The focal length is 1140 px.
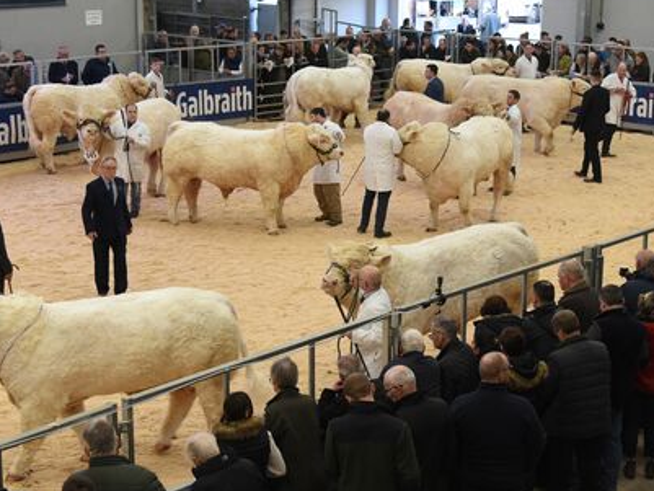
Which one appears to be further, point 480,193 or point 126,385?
point 480,193

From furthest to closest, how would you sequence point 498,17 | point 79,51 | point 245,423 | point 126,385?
1. point 498,17
2. point 79,51
3. point 126,385
4. point 245,423

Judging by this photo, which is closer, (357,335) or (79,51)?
(357,335)

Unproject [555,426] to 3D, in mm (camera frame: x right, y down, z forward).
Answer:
(1354, 1073, 6737)

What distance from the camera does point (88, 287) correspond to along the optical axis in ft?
39.6

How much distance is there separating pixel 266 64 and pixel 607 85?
6.59 metres

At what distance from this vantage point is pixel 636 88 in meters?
21.3

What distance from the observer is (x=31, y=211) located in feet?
50.1

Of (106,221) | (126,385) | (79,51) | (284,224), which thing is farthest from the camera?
(79,51)

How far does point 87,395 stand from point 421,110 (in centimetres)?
1013

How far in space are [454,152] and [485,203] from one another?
7.48 feet

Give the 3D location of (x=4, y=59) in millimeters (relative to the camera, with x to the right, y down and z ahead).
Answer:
(-5539, -3191, 19547)

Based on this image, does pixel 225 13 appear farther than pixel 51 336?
Yes

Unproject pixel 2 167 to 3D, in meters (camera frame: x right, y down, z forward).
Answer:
(-5.09, -1.23, 17.94)

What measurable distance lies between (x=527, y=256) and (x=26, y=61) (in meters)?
12.2

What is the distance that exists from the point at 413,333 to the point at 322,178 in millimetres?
8044

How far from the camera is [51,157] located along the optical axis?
17.5m

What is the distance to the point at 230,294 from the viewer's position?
11.7 meters

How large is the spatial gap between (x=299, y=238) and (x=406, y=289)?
5.10 meters

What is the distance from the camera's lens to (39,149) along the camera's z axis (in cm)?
1740

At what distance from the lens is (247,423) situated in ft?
17.8

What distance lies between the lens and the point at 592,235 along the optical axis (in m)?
14.1

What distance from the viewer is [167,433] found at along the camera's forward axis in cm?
790
